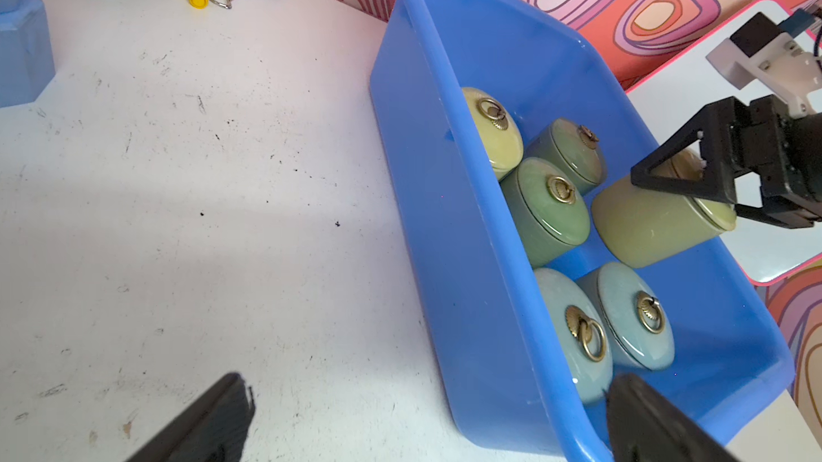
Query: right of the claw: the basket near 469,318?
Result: yep
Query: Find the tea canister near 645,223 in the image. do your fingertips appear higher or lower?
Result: lower
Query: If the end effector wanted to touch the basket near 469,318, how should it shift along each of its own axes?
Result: 0.026 m to the right; 0.087 m down; 0.109 m forward
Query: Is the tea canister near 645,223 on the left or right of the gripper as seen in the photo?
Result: right
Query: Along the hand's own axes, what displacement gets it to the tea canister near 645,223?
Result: 0.198 m to the right; 0.099 m down; 0.228 m forward
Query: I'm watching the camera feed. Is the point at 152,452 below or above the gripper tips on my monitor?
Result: below
